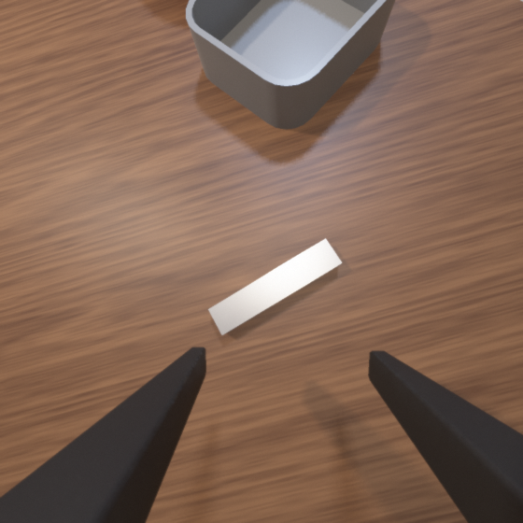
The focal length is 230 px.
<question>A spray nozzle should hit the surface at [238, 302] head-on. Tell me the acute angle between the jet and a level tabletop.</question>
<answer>90 deg</answer>
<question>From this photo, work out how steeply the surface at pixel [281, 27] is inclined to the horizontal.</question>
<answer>0 deg</answer>
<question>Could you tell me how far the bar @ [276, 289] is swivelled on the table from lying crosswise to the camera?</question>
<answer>31 deg</answer>
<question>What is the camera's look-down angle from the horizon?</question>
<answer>79 deg</answer>
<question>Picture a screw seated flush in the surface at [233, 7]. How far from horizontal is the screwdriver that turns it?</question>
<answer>0 deg</answer>
